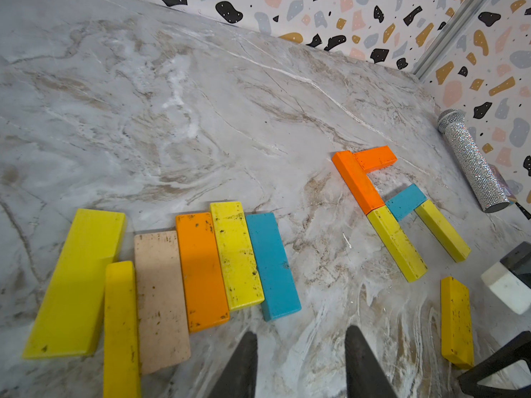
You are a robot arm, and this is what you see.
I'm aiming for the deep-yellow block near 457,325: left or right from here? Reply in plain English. To grasp the deep-yellow block near 457,325, the jaws have to slide right.
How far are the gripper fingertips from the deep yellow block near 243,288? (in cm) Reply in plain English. From the fingertips, the distance to the deep yellow block near 243,288 comes to 10.5 cm.
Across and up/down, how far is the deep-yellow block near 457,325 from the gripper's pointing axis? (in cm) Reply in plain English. The alignment correction needed for the deep-yellow block near 457,325 in gripper coordinates is 18.2 cm right and 14.1 cm down.
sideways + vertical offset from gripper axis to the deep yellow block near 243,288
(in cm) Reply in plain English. To line the gripper up with the deep yellow block near 243,288 in its own frame, it should move 3.9 cm left and 5.3 cm down.
